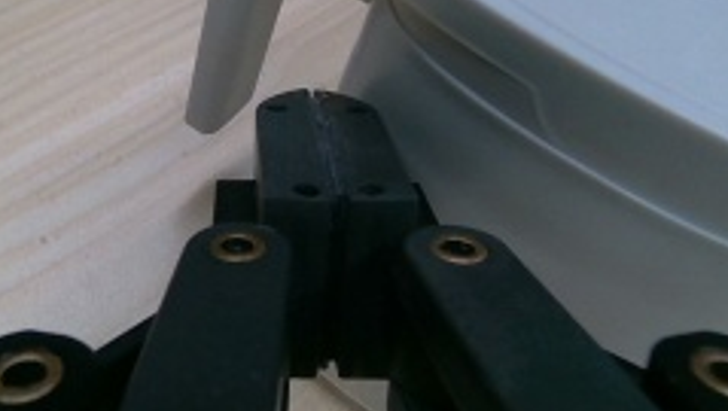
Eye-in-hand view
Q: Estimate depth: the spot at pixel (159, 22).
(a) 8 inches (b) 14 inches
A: (a) 8 inches
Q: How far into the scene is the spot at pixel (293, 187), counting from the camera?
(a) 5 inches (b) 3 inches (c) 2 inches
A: (b) 3 inches
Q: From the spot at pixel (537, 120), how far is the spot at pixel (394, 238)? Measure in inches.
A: 1 inch
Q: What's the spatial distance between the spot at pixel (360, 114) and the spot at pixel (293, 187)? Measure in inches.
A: 1 inch
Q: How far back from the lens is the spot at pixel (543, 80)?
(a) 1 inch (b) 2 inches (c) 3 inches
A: (c) 3 inches
